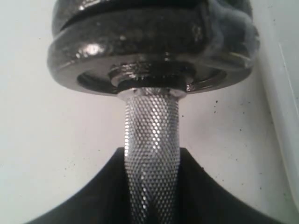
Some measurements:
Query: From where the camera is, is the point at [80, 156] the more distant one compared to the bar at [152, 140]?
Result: Yep.
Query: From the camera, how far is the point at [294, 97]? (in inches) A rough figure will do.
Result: 6
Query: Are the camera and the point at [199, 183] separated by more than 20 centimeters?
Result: Nope.
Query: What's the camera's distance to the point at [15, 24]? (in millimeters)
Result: 191
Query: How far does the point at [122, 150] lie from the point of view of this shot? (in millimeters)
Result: 97
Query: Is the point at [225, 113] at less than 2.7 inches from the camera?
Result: Nope.
